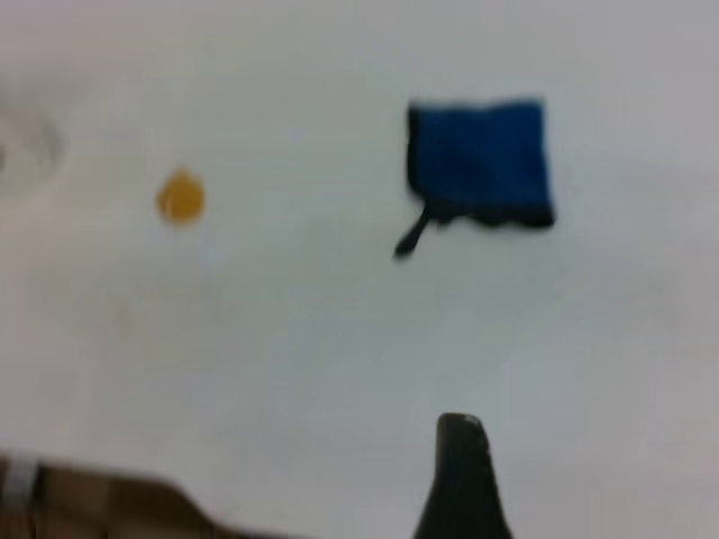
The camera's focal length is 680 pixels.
3D dist pixel (670, 83) to pixel (615, 407) = 0.272 metres
3D dist pixel (290, 185) to pixel (166, 42) = 0.209 metres
3D dist pixel (474, 382) to pixel (439, 138) = 0.202 metres
pixel (33, 320) depth value = 0.552 metres
pixel (474, 382) compared to pixel (166, 42), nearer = pixel (474, 382)
estimated depth of pixel (439, 138) = 0.557 metres
pixel (290, 185) depth estimate = 0.567 metres
